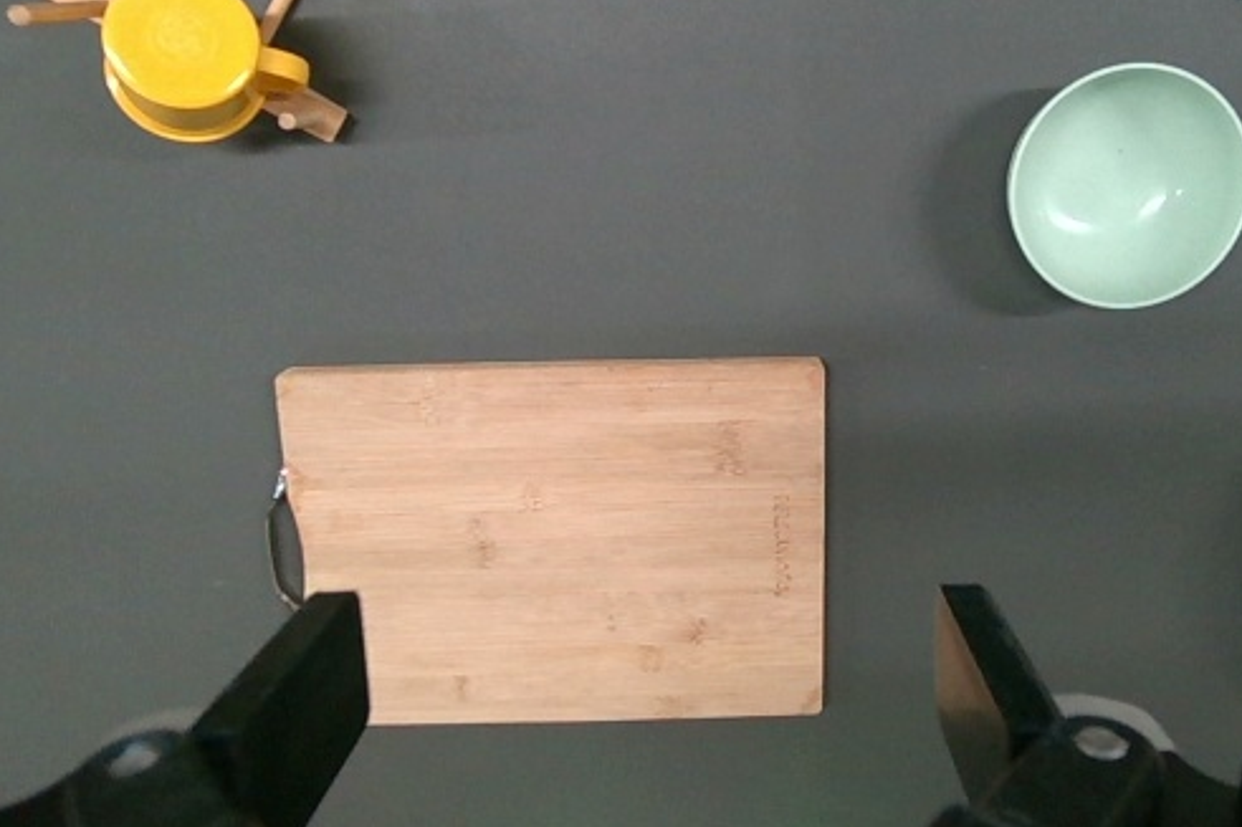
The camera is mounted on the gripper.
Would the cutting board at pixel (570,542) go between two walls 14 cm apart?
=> No
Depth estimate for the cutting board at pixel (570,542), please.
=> 60.8 cm
